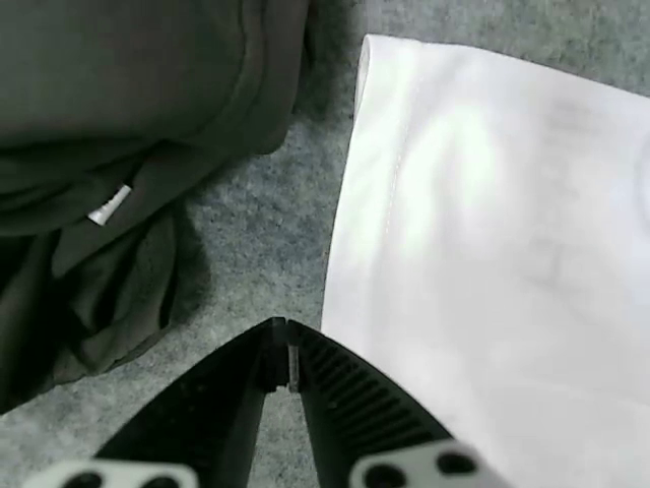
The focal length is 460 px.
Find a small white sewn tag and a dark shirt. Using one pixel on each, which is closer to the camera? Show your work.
Small white sewn tag: pixel (106, 206), depth ≈ 13.3 cm
Dark shirt: pixel (121, 61), depth ≈ 8.0 cm
Compare the depths: 8.0 < 13.3
Closer: dark shirt
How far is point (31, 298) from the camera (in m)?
0.132
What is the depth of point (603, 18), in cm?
16.0
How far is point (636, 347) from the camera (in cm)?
16.8
